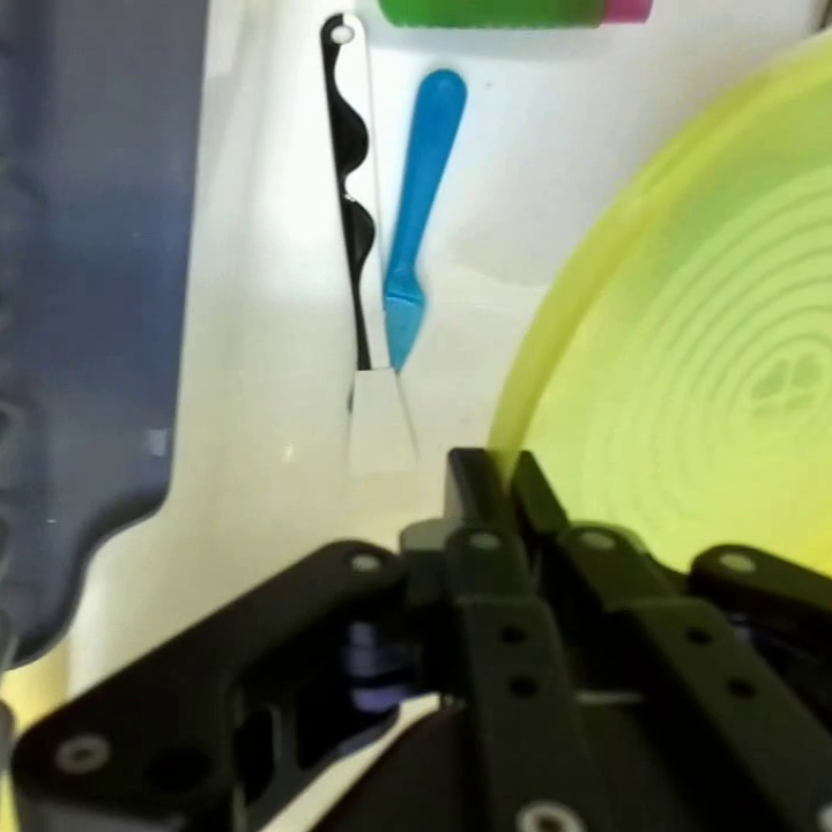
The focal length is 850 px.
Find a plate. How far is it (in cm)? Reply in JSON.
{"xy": [789, 305], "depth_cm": 18.3}
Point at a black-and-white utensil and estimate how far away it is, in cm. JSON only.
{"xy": [349, 139], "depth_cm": 38.9}
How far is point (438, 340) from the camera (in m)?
0.430
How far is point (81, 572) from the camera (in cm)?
25.8
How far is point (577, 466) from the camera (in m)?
0.187
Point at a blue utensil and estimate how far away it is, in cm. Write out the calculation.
Position in the image: (430, 156)
Endpoints: (390, 353), (446, 69)
Apparent span = √((446 − 390)² + (353 − 69)²) = 289 px
Physical span ≈ 13.4 cm
Distance = focal length × physical span ÷ apparent span = 850 × 13.4 ÷ 289 = 39.4 cm
